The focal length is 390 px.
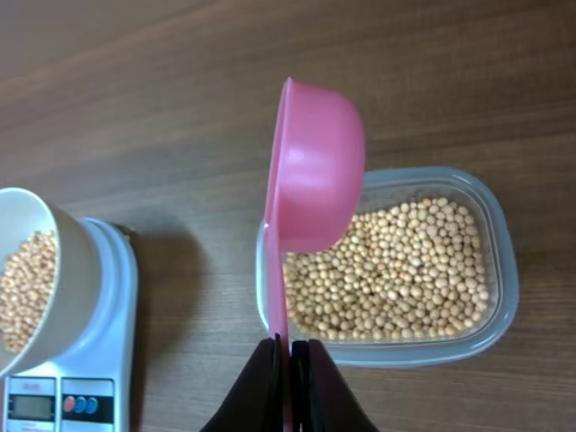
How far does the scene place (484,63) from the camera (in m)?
0.325

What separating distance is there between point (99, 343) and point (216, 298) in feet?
0.394

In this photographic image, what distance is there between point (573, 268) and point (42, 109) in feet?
2.074

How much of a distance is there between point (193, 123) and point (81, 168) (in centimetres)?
16.4

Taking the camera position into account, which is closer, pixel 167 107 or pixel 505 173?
pixel 505 173

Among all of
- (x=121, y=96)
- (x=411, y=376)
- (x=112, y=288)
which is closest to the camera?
(x=411, y=376)

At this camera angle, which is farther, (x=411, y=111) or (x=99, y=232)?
(x=99, y=232)

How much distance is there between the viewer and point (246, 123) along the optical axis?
0.401 m

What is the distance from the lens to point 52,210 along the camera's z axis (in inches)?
12.85

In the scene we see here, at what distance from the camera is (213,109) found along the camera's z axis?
423mm

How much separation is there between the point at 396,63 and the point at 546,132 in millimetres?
139

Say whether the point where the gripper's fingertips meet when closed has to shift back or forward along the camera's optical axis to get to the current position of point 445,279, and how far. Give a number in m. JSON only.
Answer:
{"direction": "forward", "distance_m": 0.165}

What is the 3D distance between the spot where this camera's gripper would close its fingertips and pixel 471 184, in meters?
0.186

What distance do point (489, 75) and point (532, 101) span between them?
0.135 feet

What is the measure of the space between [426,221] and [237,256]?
6.87 inches

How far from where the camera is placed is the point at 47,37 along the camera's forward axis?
20.44 inches

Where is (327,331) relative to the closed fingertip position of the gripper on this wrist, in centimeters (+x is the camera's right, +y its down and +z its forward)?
(2.6, 4.4, 17.0)

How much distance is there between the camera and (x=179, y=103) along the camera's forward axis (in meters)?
0.444

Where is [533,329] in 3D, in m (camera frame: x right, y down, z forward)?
(0.168, 0.078, 0.263)

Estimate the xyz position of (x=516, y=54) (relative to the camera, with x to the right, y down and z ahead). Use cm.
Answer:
(18.9, -13.4, 31.7)

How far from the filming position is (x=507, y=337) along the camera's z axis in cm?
26.7

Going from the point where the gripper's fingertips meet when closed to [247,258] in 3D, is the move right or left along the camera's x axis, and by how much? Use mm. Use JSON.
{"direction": "left", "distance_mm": 38}

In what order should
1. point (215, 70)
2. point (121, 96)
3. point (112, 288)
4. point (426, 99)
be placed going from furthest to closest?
point (121, 96)
point (215, 70)
point (112, 288)
point (426, 99)

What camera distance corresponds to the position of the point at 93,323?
355 millimetres

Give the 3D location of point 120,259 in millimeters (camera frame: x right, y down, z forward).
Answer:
(-164, 43, 382)

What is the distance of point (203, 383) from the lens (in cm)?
34.2
